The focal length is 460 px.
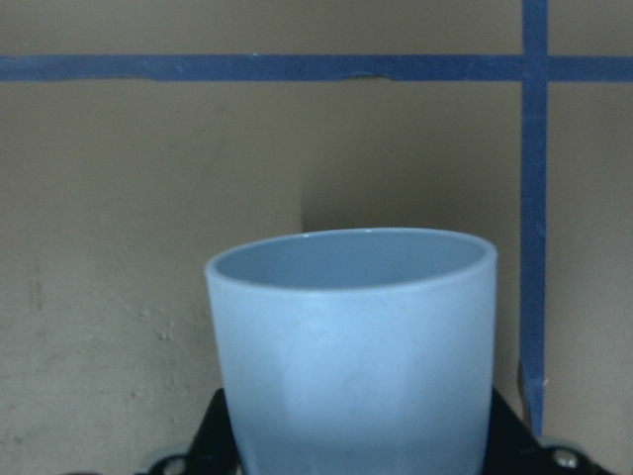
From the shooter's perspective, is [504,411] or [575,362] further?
[575,362]

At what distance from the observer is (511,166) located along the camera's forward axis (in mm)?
178

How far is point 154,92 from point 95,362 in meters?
0.107

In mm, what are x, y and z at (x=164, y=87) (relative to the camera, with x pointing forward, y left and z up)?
(174, 58, 57)

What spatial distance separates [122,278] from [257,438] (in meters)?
0.092

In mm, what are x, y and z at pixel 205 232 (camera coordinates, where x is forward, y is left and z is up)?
(178, 44, 3)

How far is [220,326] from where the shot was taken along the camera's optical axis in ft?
0.427

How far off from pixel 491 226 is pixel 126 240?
14.2cm

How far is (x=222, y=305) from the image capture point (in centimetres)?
12.7

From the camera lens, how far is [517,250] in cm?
18.1

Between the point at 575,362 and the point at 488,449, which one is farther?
the point at 575,362

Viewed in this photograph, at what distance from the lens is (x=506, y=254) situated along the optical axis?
181 millimetres

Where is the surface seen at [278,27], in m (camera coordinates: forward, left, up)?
(0.173, 0.015, 0.080)

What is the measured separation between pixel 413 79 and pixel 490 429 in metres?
0.124

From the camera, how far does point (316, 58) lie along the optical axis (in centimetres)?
17.4

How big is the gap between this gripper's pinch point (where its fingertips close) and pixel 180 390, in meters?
0.070

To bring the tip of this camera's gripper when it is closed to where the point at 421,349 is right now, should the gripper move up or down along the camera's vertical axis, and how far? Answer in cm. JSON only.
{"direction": "up", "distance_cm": 3.1}

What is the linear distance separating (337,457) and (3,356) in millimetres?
145

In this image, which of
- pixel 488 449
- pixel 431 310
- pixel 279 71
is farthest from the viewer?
pixel 279 71

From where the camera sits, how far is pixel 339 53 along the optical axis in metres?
0.174

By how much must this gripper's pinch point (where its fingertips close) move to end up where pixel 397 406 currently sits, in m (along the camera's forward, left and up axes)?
(-0.052, -0.006, 0.018)

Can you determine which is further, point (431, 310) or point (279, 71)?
point (279, 71)

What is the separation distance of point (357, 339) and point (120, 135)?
0.126m

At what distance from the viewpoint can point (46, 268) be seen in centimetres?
17.7

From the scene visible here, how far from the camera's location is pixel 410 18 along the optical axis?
174mm

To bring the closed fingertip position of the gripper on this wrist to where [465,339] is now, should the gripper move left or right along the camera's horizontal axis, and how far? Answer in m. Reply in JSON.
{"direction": "right", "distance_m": 0.027}

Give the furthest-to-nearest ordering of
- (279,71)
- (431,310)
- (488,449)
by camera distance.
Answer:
(279,71) → (488,449) → (431,310)
